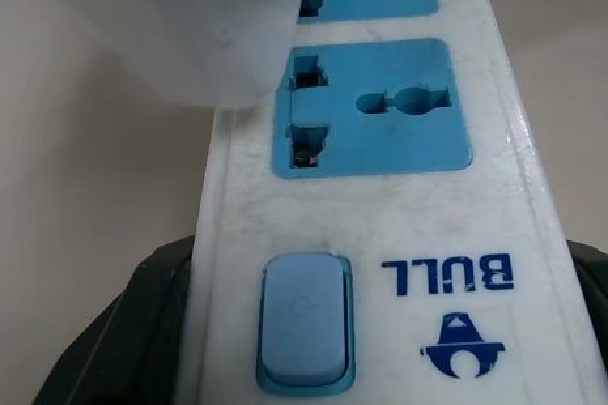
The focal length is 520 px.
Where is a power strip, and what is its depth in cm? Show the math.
Location: (411, 244)
Edge pixels: (191, 285), (543, 176)
Span in pixels = √((543 − 191)² + (285 − 176)²) = 368 px
Physical span ≈ 5.5 cm
Depth = focal length × physical span ÷ span in pixels = 520 × 5.5 ÷ 368 = 7.8 cm
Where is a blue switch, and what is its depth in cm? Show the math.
Location: (306, 331)
Edge pixels: (305, 254), (305, 395)
Span in pixels = 395 − 254 = 141 px
Physical span ≈ 1.9 cm
Depth = focal length × physical span ÷ span in pixels = 520 × 1.9 ÷ 141 = 7.0 cm
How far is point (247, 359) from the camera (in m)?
0.067
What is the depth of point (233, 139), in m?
0.086
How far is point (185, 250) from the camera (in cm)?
8.1
